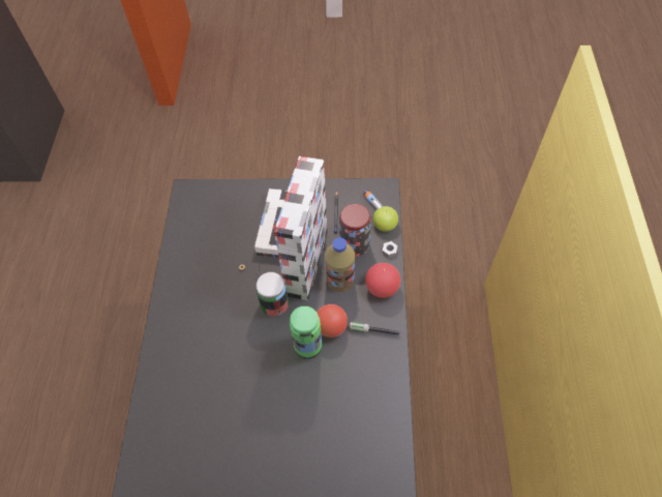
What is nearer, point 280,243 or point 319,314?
point 280,243

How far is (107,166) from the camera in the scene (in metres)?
2.443

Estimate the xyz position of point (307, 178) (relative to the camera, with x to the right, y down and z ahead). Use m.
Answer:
(-0.049, -0.147, 1.259)

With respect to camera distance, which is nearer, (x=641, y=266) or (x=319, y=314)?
(x=641, y=266)

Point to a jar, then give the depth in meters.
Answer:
(356,228), 1.374 meters

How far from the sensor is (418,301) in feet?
6.838

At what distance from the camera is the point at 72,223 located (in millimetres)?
2296

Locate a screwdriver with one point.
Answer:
(368, 327)

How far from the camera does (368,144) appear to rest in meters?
2.467

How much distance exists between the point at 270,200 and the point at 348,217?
248mm

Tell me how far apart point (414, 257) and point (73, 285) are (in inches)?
48.79

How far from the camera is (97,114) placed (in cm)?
260.1

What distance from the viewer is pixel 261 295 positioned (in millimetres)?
1327

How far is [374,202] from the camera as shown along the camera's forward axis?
154.6cm

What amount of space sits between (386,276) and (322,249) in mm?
201

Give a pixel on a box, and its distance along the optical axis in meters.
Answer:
(302, 228), 1.193 meters

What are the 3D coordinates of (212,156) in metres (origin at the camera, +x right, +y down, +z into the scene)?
(-0.488, -0.377, 2.454)

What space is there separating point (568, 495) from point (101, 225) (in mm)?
1812

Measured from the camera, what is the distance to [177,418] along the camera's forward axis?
1.278m

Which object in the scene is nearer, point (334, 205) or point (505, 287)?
point (334, 205)
